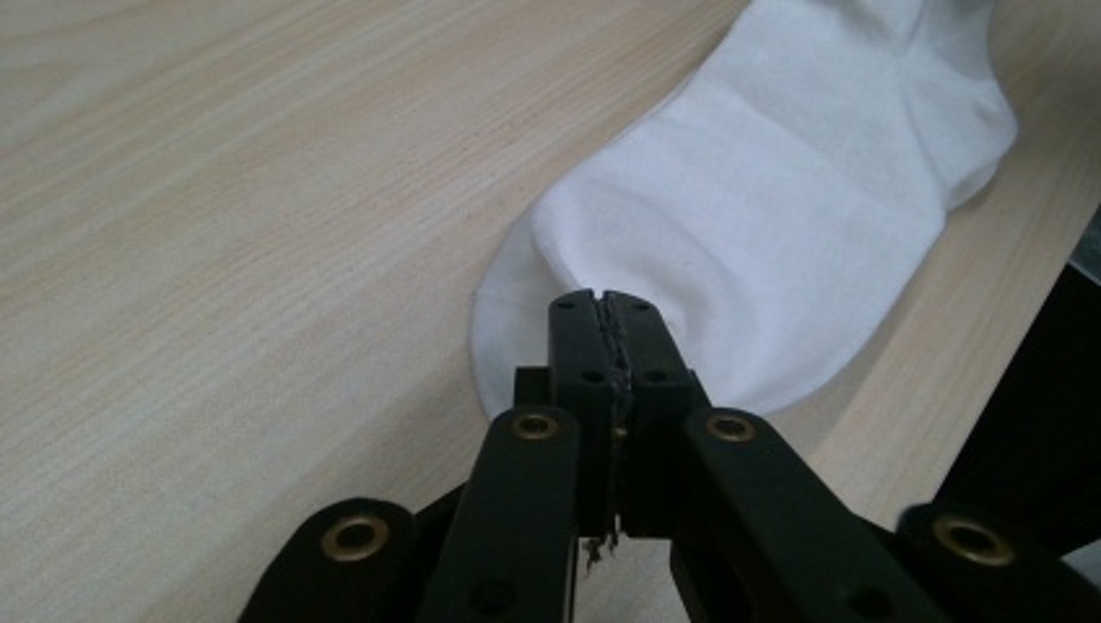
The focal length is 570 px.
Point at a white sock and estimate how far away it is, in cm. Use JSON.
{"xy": [754, 211], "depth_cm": 14.7}
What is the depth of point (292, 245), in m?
0.142
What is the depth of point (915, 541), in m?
0.055
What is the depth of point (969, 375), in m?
0.157
